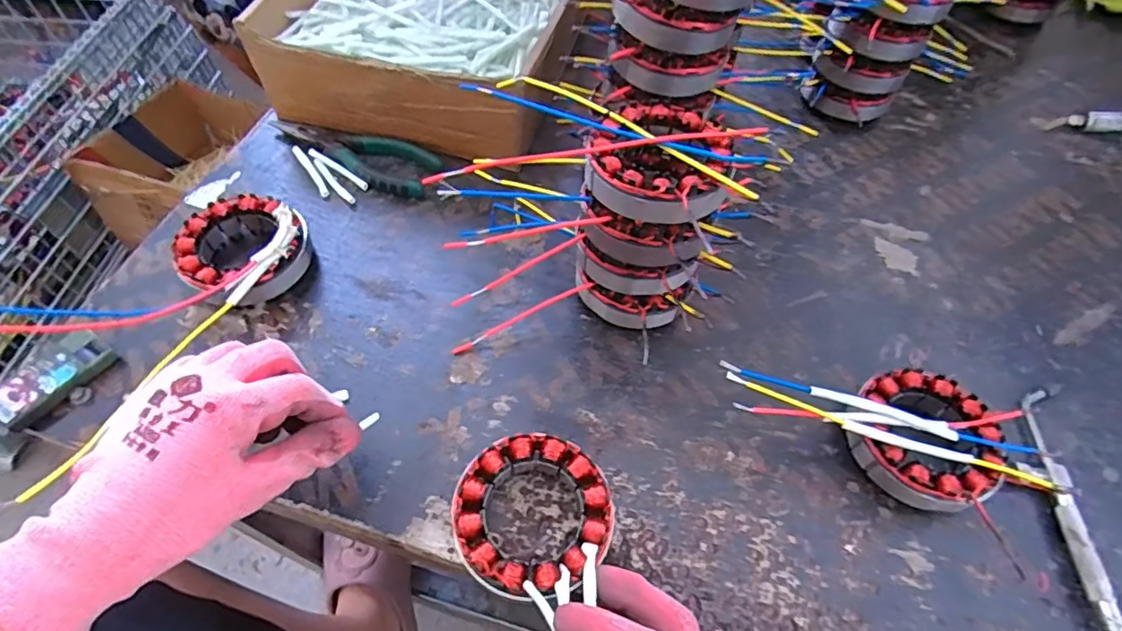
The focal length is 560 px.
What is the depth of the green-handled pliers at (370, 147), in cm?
49.2
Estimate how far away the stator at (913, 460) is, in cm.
35.8
